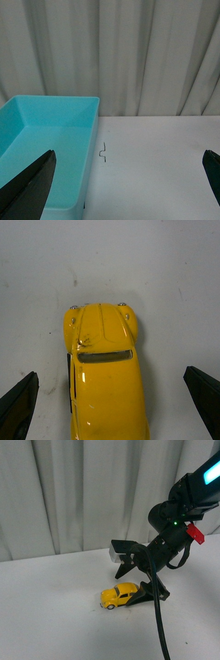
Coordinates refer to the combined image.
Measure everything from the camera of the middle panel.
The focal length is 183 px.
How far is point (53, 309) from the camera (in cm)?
14.6
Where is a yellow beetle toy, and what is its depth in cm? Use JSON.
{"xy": [105, 371], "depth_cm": 9.6}
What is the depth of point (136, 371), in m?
0.10
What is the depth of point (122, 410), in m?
0.09
